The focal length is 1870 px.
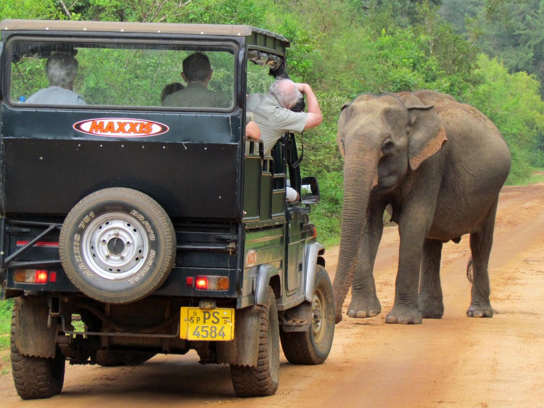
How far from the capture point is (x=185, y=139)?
11765 millimetres

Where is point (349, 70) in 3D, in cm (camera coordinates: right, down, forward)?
(230, -394, 5548)

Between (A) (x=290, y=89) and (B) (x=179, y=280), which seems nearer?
(B) (x=179, y=280)

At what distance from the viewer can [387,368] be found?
1566cm

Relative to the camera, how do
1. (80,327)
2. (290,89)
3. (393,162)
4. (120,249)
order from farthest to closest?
1. (393,162)
2. (80,327)
3. (290,89)
4. (120,249)

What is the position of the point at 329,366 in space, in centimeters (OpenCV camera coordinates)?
(49, 138, 1588)

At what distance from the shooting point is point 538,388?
46.7 ft

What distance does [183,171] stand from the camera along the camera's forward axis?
1173 centimetres

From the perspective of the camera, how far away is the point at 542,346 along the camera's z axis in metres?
18.3

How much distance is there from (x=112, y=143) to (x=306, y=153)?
2893 cm

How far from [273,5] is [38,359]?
48.1 meters

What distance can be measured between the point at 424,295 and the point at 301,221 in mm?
7887

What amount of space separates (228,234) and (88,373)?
3.72 metres

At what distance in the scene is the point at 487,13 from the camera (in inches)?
2216

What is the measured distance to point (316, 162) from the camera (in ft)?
135

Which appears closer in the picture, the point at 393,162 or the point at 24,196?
the point at 24,196

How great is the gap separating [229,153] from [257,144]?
34.0 inches

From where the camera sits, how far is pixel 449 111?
23445 millimetres

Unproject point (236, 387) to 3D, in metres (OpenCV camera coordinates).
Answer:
(-0.25, 1.27, 12.94)

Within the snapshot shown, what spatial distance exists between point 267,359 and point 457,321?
32.2ft

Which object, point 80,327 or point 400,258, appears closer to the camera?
point 80,327

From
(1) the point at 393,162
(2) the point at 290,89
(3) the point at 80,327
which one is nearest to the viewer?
(2) the point at 290,89

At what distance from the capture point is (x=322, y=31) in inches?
2442
